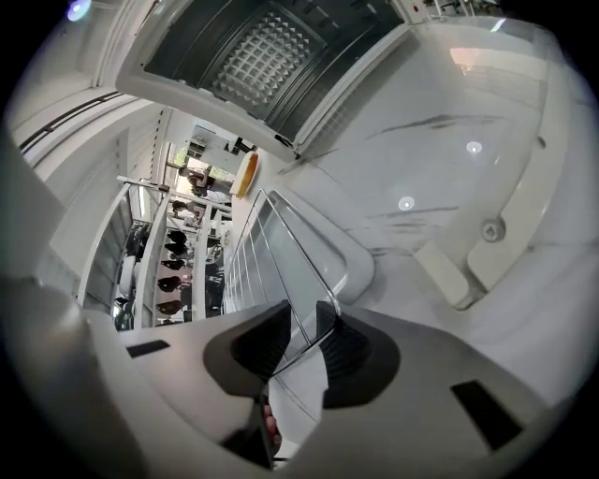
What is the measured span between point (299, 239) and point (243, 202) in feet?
0.933

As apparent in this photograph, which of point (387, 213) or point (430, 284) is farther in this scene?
point (387, 213)

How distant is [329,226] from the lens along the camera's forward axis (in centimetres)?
13.1

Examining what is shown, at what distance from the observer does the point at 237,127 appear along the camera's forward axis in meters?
0.135

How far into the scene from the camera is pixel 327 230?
131 millimetres

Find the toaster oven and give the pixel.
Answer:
(263, 57)

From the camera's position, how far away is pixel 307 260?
15.7cm

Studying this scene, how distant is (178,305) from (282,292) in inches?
67.65

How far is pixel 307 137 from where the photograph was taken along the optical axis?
6.52 inches

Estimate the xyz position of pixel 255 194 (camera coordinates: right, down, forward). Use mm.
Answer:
(-117, -100, 333)

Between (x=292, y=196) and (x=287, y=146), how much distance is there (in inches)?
2.85

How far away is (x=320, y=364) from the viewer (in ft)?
0.392

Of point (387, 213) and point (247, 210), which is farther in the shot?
point (247, 210)

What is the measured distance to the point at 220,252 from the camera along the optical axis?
1848 millimetres

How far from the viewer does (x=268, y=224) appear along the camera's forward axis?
0.251m

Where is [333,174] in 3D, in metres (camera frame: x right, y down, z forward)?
(0.038, -0.073, 0.162)

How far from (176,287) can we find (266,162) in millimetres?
1732

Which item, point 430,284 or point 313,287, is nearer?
point 430,284

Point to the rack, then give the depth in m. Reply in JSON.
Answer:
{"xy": [272, 263], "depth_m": 0.216}
